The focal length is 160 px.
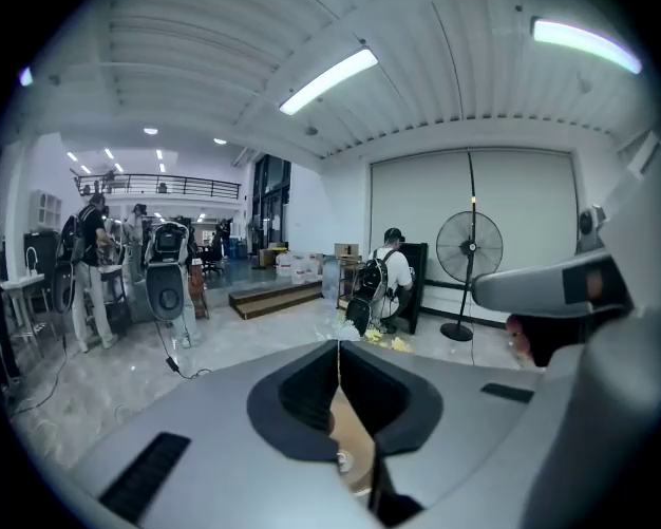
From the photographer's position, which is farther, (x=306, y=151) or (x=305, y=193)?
(x=305, y=193)

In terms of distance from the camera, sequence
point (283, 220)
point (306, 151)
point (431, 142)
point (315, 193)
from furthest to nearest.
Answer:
point (283, 220) → point (315, 193) → point (306, 151) → point (431, 142)

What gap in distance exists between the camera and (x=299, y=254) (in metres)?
3.117

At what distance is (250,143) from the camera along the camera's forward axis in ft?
6.716

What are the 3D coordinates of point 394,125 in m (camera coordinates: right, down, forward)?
(0.965, -2.136, 1.865)

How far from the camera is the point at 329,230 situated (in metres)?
3.315

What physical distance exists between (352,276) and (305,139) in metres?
2.532

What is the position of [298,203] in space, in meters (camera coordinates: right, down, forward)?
(-0.840, -1.594, 3.950)

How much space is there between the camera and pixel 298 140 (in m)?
2.433

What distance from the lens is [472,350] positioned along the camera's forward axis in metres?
1.182

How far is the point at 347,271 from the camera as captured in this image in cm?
236.7

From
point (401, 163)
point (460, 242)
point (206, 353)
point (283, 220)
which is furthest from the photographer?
point (283, 220)

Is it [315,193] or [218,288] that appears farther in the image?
[315,193]

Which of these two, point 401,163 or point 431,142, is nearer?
point 431,142

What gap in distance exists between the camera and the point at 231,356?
1.183 meters

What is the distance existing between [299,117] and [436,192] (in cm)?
235.8

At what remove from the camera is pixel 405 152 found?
2.129 m

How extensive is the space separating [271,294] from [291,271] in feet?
2.404

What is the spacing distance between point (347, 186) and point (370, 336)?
9.982 feet

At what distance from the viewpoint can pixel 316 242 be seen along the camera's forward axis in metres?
3.630

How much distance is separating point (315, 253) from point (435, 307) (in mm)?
2411

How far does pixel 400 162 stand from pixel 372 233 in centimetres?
140.1

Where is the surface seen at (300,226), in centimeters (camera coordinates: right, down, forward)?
(-76.5, -96.7, 394.9)
